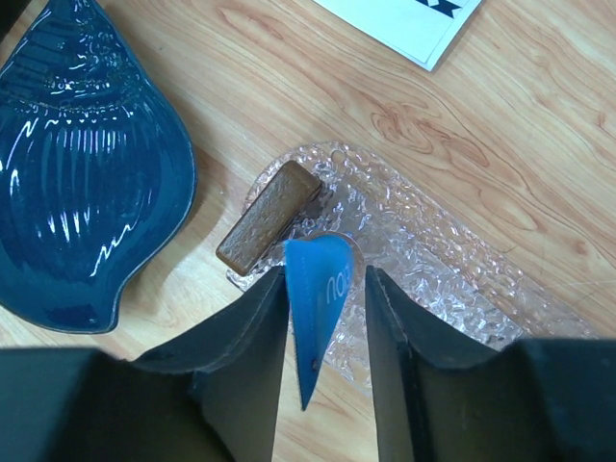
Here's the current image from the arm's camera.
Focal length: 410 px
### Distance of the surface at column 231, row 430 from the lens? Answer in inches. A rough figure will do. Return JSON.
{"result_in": 3}

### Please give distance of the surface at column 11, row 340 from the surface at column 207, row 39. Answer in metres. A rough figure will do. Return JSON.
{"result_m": 0.25}

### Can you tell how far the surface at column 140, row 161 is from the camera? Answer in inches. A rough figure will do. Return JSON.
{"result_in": 10}

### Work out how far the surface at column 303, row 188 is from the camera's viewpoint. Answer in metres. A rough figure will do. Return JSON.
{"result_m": 0.19}

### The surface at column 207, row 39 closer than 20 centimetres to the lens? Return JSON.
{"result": false}

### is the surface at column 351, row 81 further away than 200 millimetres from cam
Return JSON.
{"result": true}

